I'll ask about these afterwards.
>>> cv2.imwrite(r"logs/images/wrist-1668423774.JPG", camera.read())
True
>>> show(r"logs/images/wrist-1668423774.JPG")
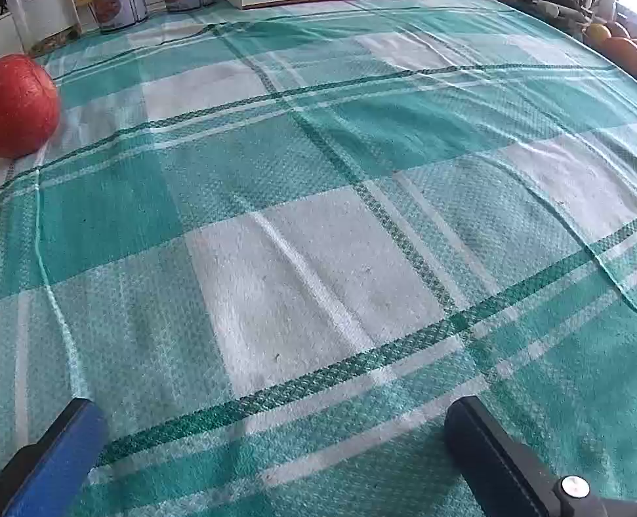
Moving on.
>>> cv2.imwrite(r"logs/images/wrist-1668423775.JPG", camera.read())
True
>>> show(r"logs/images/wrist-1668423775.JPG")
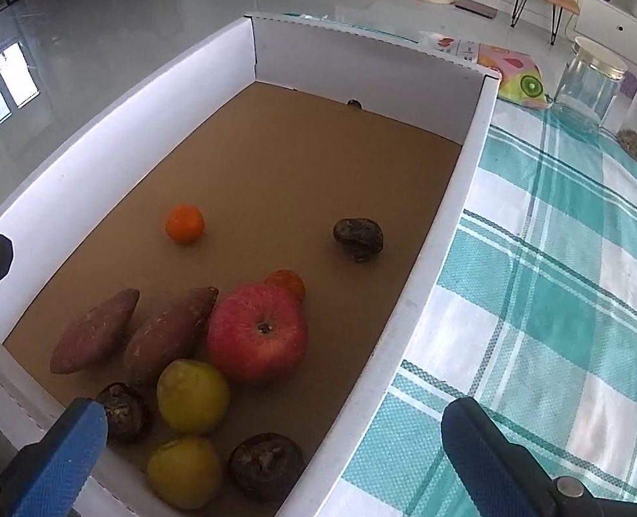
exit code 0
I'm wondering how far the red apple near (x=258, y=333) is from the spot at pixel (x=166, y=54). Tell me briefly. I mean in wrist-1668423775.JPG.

202.0 centimetres or so.

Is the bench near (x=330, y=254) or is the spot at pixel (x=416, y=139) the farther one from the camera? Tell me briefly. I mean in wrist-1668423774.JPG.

The spot at pixel (x=416, y=139) is farther.

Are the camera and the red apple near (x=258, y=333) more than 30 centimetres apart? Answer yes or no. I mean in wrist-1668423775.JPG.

No.

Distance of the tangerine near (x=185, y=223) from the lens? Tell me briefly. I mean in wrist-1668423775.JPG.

It's roughly 33.1 centimetres from the lens.

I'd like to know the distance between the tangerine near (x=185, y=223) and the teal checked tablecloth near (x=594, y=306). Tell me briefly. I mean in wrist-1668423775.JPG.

Straight line: 39.2 centimetres.

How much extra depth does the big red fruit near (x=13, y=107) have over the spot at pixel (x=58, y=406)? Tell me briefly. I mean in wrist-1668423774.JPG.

Looks like 6.6 centimetres.

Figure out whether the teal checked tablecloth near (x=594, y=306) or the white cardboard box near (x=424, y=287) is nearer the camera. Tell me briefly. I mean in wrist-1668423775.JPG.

The white cardboard box is in front.

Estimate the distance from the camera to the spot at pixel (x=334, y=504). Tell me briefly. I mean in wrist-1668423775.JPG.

Around 23.4 centimetres.

